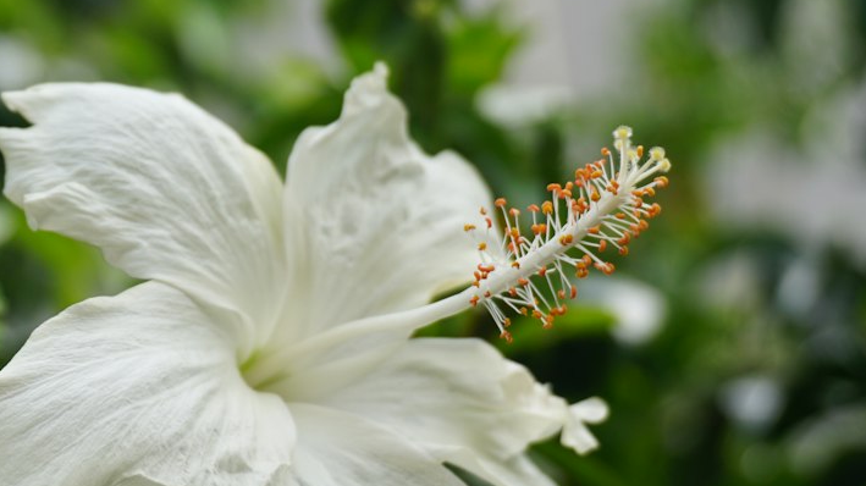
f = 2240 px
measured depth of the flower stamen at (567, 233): 38 cm.
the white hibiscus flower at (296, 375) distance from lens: 38 cm.
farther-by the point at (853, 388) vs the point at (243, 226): 28 cm.
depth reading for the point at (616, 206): 38 cm.
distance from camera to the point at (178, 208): 36 cm.
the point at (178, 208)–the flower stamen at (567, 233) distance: 7 cm.
